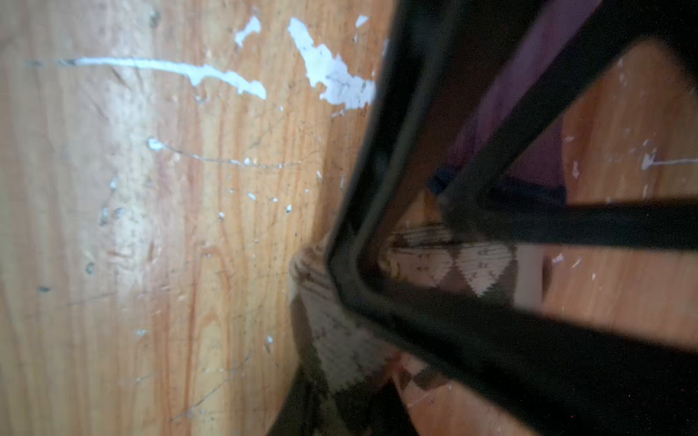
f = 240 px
Prompt: Which one is closer to the lens, the surface at [86, 291] or the surface at [286, 341], in this image?
Response: the surface at [86, 291]

Prompt: please estimate depth for the surface at [139, 101]
(Unit: centimetres) Round it. Write numbers in words.
Response: seven centimetres

Prompt: Please report the distance between the lens and the surface at [269, 30]. (Unit: centimetres) Round it. Write numbers in words.
Response: eight centimetres

Prompt: Where along the depth axis is the surface at [251, 23], counting from the camera in centimetres? Round it. Write numbers in words.
Response: eight centimetres

